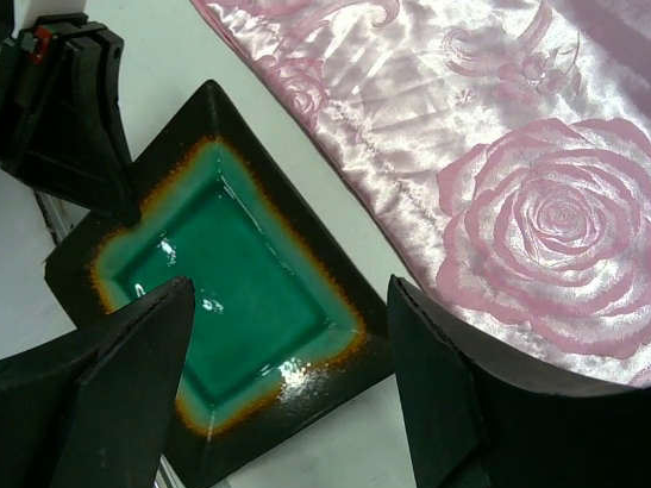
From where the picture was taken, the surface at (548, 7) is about 34.5 cm away.
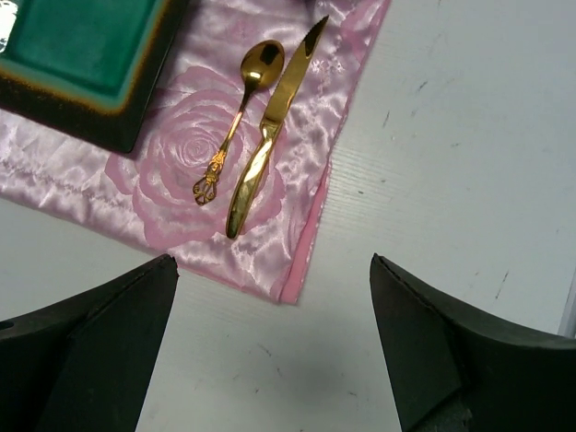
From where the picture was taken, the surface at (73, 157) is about 32.9 cm away.
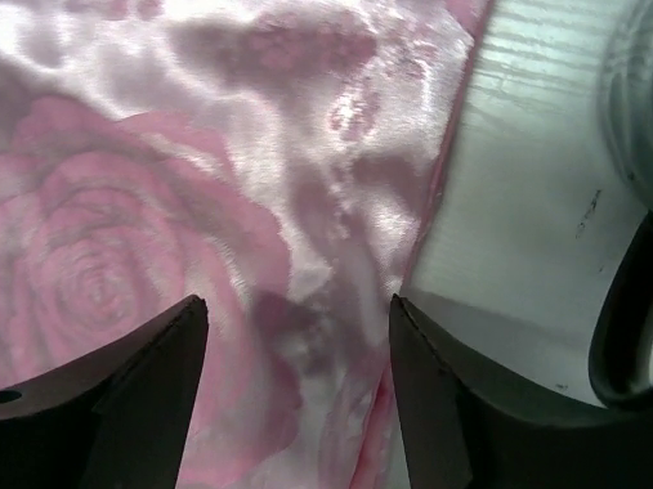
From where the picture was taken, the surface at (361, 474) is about 18.1 cm away.
